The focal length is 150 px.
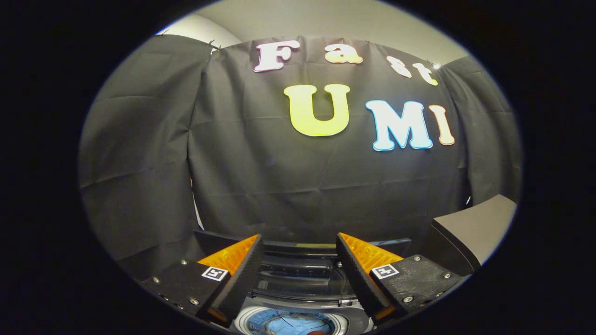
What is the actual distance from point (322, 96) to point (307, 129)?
0.750 feet

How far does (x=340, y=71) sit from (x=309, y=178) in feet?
2.367

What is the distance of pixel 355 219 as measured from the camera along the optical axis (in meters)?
0.713

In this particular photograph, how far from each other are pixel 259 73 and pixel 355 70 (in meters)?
0.560

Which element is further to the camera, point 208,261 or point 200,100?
point 200,100

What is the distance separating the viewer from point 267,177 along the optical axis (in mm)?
682

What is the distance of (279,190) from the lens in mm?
691

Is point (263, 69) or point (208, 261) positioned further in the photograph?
point (263, 69)

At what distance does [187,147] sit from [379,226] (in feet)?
3.533

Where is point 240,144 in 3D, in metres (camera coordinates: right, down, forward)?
(-0.287, -0.157, 0.650)

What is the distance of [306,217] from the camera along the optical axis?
0.710 meters

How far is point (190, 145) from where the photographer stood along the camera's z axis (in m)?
0.564

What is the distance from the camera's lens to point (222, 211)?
2.058 ft

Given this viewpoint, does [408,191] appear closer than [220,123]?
No

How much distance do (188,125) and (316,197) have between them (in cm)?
75.0

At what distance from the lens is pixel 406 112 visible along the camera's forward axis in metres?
0.634

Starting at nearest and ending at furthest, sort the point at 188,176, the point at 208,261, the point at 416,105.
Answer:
the point at 208,261 → the point at 188,176 → the point at 416,105

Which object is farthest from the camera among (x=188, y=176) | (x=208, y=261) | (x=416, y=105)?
(x=416, y=105)

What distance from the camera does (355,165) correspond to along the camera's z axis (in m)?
0.701

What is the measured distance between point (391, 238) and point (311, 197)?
571mm

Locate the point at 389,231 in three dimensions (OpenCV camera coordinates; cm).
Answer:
(49.1, 37.2, 70.4)

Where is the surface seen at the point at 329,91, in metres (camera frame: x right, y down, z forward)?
(0.141, -0.492, 0.679)

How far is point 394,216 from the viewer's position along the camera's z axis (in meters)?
0.695
